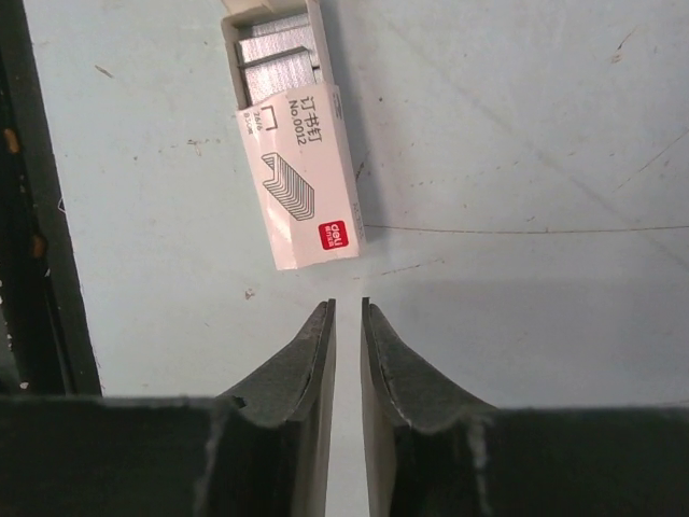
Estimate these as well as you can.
Operator: Report the depth value at pixel (556, 55). (in m)
Robot: 0.141
Operator: So how far away from us is pixel (644, 80) in this picture (m)?
Robot: 0.140
Operator: how far away is pixel (277, 45) from pixel (398, 168)
(in m)
Robot: 0.055
Operator: What depth does the camera see pixel (250, 89) at (m)?
Robot: 0.148
Operator: depth of pixel (615, 72)
(in m)
Robot: 0.140
Operator: If you measured straight from pixel (250, 89) to pixel (218, 50) with a ruler, what would you get (m)?
Robot: 0.020
Operator: Pixel (556, 55) to pixel (644, 80), how far (m)?
Robot: 0.028
